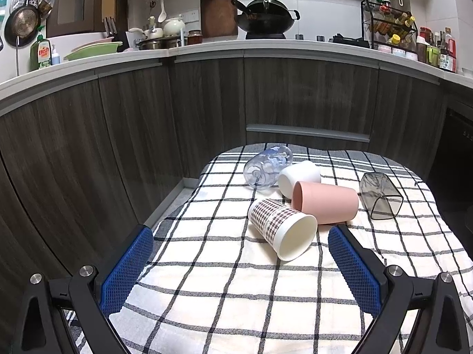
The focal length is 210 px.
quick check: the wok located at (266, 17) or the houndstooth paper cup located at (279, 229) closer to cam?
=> The houndstooth paper cup
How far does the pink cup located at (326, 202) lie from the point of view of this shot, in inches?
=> 11.7 in
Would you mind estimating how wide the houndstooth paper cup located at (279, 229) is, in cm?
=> 5.9 cm
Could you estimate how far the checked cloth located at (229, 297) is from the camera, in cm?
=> 22.6 cm
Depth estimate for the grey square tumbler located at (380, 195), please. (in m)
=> 0.310 m
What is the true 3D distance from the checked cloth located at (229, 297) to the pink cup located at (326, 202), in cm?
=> 19.3 cm
